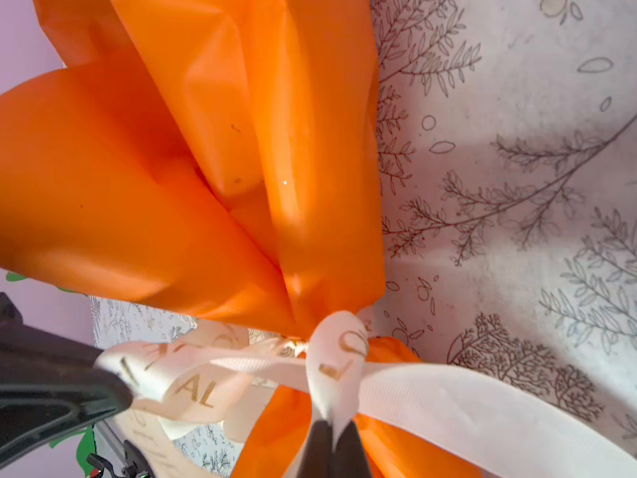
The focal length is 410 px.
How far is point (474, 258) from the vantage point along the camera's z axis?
0.505 feet

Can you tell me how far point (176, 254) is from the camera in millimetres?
150

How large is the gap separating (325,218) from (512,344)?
0.267 feet

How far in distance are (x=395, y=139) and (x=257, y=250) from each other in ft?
0.243

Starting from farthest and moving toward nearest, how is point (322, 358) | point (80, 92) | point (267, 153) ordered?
point (80, 92) → point (267, 153) → point (322, 358)

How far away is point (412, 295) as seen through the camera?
0.179 metres

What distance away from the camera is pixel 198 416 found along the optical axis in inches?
5.49

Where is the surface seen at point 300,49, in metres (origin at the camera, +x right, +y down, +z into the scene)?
(-0.005, -0.052, 0.116)

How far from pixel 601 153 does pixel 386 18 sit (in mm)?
100

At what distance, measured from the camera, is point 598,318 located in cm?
12.5

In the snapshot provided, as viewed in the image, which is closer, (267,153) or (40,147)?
(267,153)

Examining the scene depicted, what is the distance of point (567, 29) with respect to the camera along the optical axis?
119 mm

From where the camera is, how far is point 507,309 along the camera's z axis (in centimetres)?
14.7

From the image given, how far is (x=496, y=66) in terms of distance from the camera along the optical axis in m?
0.137

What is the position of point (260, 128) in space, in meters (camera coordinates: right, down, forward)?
(-0.018, -0.033, 0.128)

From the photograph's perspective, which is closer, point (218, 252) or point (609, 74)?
point (609, 74)

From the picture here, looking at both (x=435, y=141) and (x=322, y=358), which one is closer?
(x=322, y=358)

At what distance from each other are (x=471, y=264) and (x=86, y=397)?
0.134 metres

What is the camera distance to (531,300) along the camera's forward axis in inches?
5.51

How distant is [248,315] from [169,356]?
0.115 feet

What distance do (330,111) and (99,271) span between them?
97mm

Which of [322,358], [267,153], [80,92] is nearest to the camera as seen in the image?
[322,358]

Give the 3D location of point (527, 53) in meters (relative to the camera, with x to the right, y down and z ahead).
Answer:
(0.070, -0.058, 0.129)
